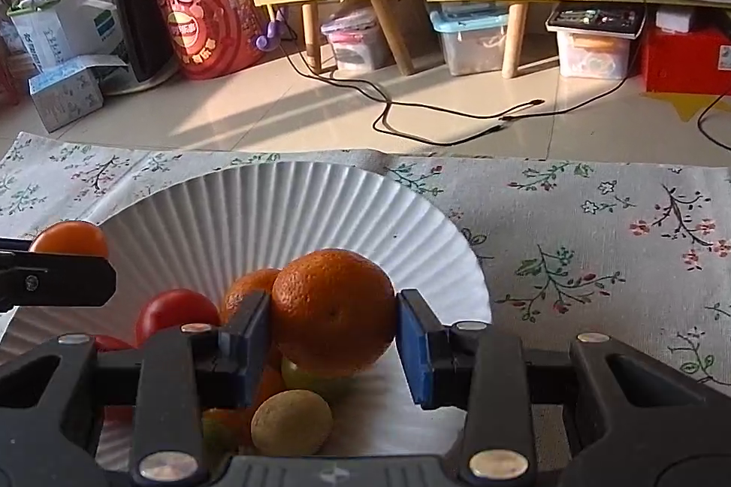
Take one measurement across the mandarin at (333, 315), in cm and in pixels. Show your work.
Physical span ≈ 3.2 cm
Edge pixels: (333, 249), (333, 376)
Span in pixels = 376 - 249 = 127 px
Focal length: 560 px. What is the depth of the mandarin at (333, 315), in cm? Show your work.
Depth = focal length · physical span / span in pixels = 560 · 3.2 / 127 = 14.1 cm
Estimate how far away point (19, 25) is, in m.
1.415
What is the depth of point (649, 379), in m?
0.072
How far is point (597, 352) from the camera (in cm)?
8.0
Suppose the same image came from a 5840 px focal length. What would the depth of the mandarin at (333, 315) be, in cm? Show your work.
Depth = focal length · physical span / span in pixels = 5840 · 3.2 / 127 = 147.1 cm
